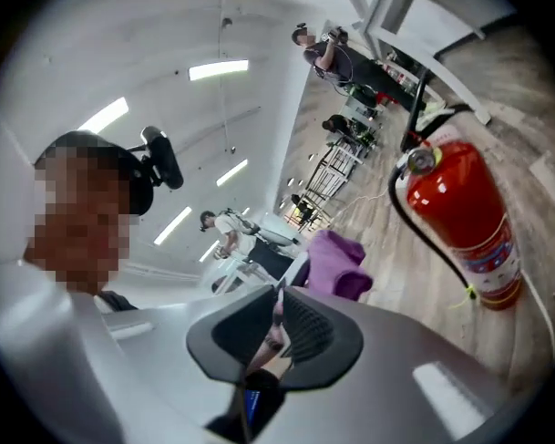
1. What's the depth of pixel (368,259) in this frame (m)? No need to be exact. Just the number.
0.75
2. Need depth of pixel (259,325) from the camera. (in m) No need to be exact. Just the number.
0.08
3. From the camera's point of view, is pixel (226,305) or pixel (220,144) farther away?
pixel (220,144)
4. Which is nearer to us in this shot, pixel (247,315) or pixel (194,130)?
pixel (247,315)
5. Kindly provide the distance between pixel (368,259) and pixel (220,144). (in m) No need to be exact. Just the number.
3.89
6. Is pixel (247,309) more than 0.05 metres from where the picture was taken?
yep
